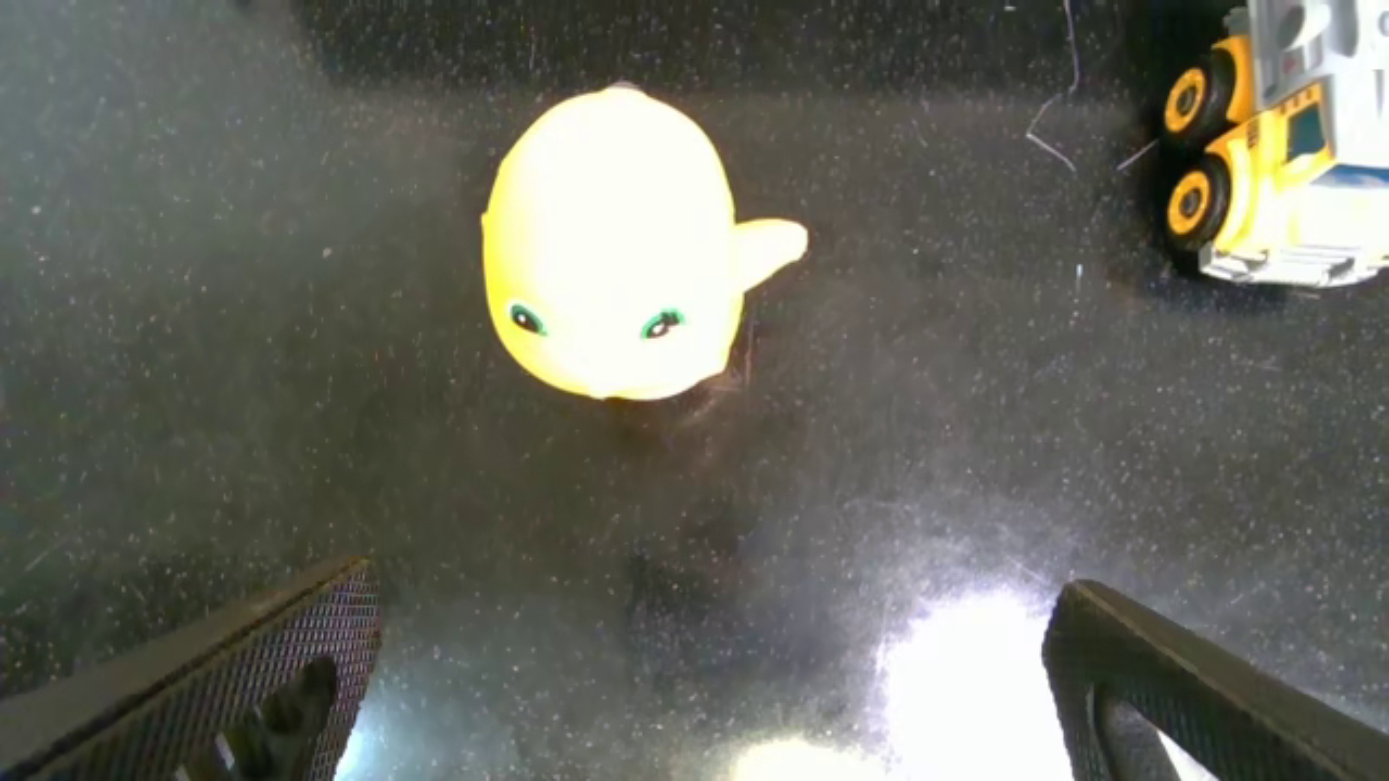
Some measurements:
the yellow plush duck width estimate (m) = 0.06
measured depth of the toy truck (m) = 0.23
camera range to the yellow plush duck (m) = 0.14
